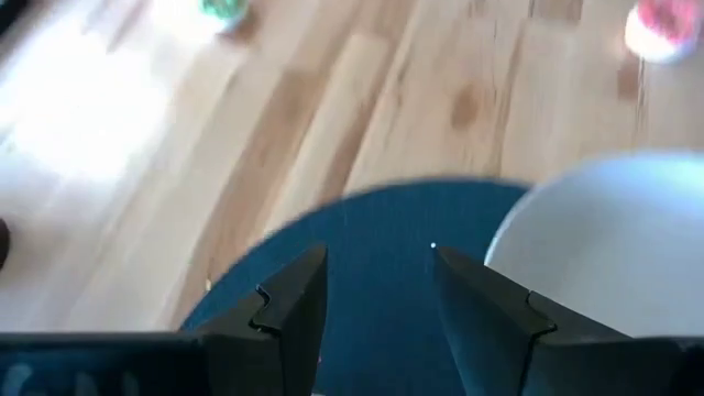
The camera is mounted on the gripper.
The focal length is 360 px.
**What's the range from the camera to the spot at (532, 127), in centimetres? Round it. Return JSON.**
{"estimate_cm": 26}

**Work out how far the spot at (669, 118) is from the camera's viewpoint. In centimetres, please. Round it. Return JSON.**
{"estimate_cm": 25}

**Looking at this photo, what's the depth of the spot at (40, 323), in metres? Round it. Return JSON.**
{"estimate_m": 0.25}

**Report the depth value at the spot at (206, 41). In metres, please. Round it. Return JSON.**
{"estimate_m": 0.33}

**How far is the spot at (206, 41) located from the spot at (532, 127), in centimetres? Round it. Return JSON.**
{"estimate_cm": 30}

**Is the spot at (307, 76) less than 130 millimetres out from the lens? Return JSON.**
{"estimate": false}

